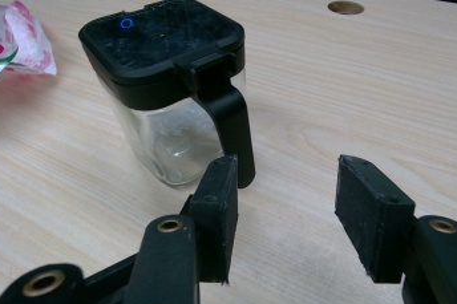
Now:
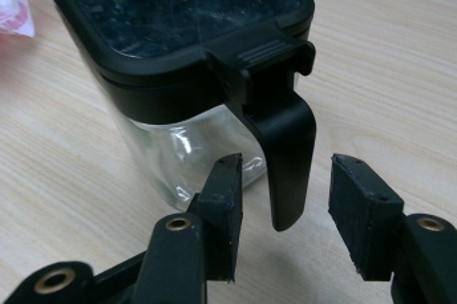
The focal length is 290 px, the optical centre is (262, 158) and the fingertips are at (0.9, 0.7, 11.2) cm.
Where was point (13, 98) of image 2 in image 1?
[43, 120]
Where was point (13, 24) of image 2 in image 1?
[40, 67]
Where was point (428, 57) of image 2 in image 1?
[368, 67]
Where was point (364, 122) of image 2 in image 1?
[313, 118]
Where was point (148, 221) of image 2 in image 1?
[146, 195]
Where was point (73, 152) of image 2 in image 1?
[89, 153]
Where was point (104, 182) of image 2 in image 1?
[113, 172]
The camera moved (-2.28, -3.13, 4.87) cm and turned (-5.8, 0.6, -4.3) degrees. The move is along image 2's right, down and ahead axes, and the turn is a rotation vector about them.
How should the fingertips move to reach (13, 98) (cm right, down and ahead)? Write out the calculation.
Match in image 1: (43, 120)
Lens distortion: small
Corrected for the turn = (43, 120) rotated by (5.8, -0.6, 4.3) degrees = (38, 72)
Parallax in y = 72 - 98 = -26 px
Pixels from centre = 72 - 158 = -86 px
Depth = (focal length * move down - pixels from centre * move ahead) / parallax = (290 * (-3.13) - (-86) * 4.87) / (-26) = (-907.7 - (-418.82)) / (-26) = -488.88 / (-26) = 18.8 cm
Right of the camera ≈ -16.3 cm
Down from the camera ≈ -3.9 cm
Offset = (right, down, depth) - fingertips = (-16.3, -3.9, 18.8) - (0.9, 0.7, 11.2) = (-17.2, -4.6, 7.6) cm
If I closed now, would that point be between the fingertips? no
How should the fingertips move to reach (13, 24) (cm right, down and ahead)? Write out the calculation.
Match in image 1: (40, 67)
Lens distortion: small
Corrected for the turn = (40, 67) rotated by (5.8, -0.6, 4.3) degrees = (35, 15)
Parallax in x = 35 - 13 = 22 px
Pixels from centre = 35 - 262 = -227 px
Depth = (focal length * move right - pixels from centre * move ahead) / parallax = (290 * (-2.28) - (-227) * 4.87) / 22 = (-661.2 - (-1105.49)) / 22 = 444.29 / 22 = 20.2 cm
Right of the camera ≈ -17.5 cm
Down from the camera ≈ -9.5 cm
Offset = (right, down, depth) - fingertips = (-17.5, -9.5, 20.2) - (0.9, 0.7, 11.2) = (-18.4, -10.2, 9.0) cm
If I closed now, would that point be between the fingertips? no
